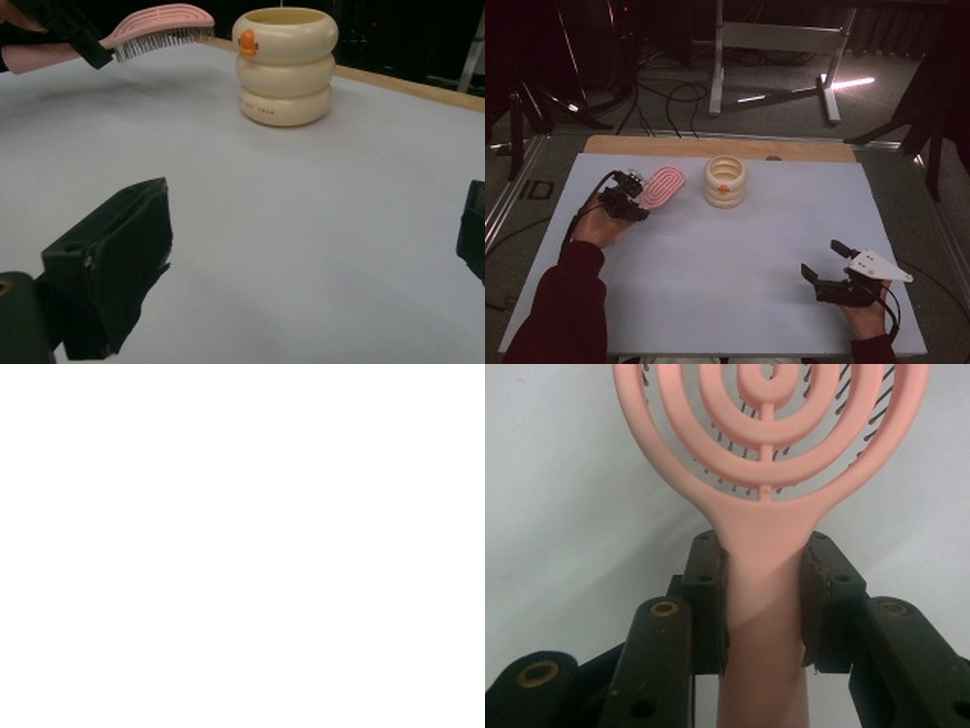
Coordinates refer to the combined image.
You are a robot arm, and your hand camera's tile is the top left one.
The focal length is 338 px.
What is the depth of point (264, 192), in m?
0.265
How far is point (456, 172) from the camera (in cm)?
28.2
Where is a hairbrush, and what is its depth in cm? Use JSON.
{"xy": [155, 30], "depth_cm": 36.4}
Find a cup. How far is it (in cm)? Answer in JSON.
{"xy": [286, 65], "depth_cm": 30.6}
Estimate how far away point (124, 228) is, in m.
0.067
